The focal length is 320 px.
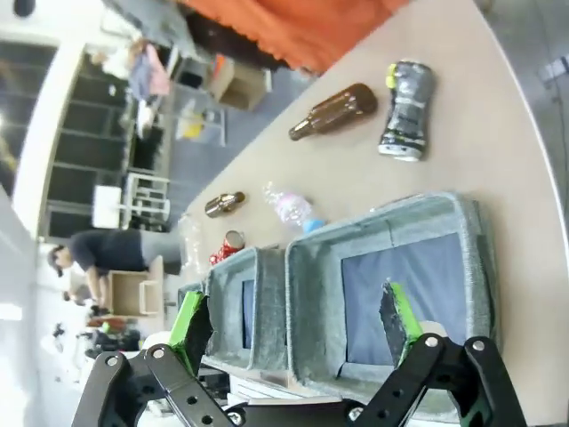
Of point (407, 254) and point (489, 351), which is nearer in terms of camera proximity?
point (489, 351)

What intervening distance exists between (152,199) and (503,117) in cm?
555.0

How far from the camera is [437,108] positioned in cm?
37.7

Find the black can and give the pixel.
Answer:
(406,109)

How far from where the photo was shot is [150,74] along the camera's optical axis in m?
2.340

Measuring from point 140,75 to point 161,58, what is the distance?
231 mm

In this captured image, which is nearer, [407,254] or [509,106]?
[509,106]

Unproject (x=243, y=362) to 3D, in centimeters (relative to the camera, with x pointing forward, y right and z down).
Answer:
(61.9, -8.6, 29.2)

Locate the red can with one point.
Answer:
(231, 244)

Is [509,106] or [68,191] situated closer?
[509,106]

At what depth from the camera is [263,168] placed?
2.495ft

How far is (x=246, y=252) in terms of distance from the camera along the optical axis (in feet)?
2.008

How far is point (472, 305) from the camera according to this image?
0.243m

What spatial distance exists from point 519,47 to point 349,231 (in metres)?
1.278

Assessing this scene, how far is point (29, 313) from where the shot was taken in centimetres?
343.3

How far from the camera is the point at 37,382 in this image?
10.631 feet

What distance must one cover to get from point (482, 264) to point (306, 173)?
15.50 inches

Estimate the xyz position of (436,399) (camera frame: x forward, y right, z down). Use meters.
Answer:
(0.296, 0.170, 0.201)

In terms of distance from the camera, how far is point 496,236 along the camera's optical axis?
29.9 cm
